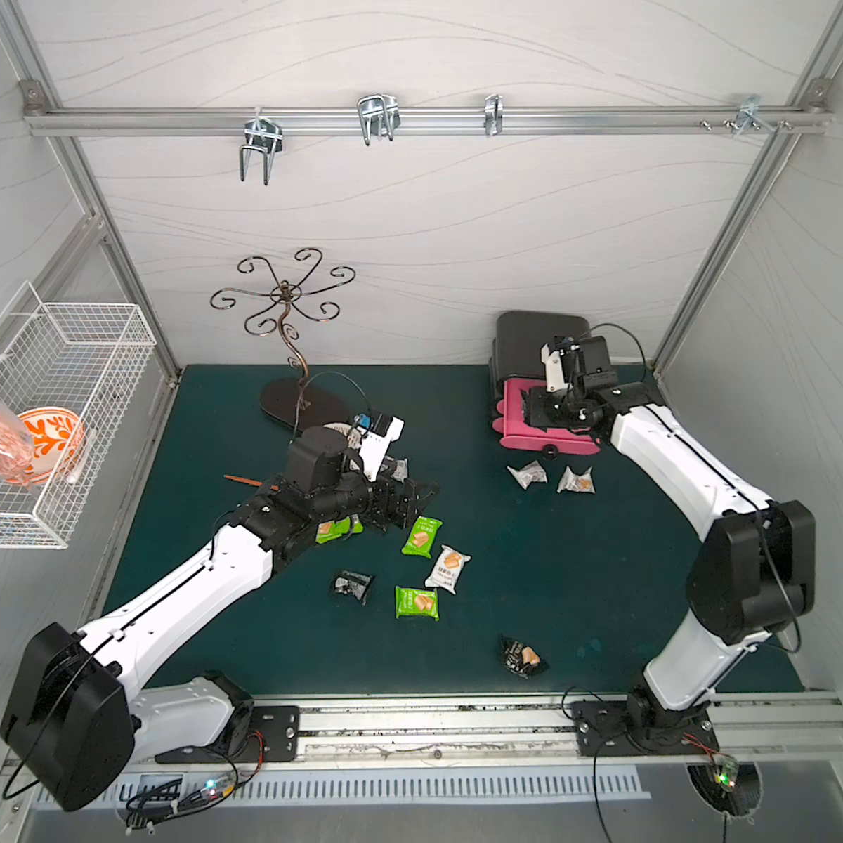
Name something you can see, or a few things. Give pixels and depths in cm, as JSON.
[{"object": "white cookie packet", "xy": [582, 482], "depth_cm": 100.7}, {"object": "white cookie packet near drawer", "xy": [534, 471], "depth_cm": 102.0}, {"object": "white cookie packet", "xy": [445, 572], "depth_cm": 89.9}, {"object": "small metal hook", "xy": [492, 117], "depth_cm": 80.4}, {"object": "horizontal aluminium rail", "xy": [36, 119], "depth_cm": 78.4}, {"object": "white vent grille", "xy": [144, 789], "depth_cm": 73.2}]
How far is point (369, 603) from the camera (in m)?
0.87
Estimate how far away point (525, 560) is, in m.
0.94
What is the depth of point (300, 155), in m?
0.89
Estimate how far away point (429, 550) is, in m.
0.94
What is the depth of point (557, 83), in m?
0.81
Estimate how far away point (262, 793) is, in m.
0.71
